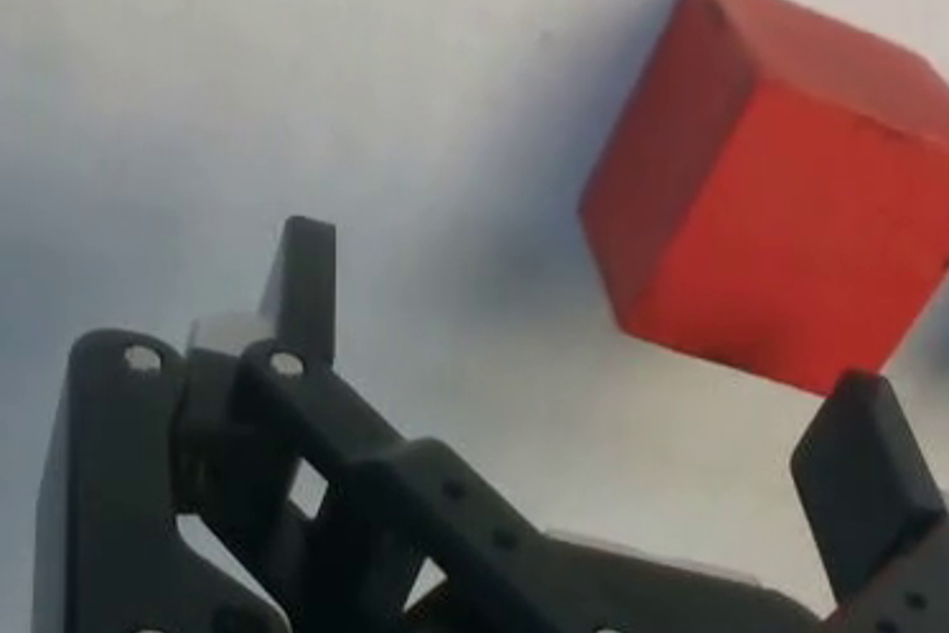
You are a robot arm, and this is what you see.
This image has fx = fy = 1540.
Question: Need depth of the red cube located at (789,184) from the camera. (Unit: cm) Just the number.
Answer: 25.2

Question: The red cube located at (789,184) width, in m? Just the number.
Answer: 0.066

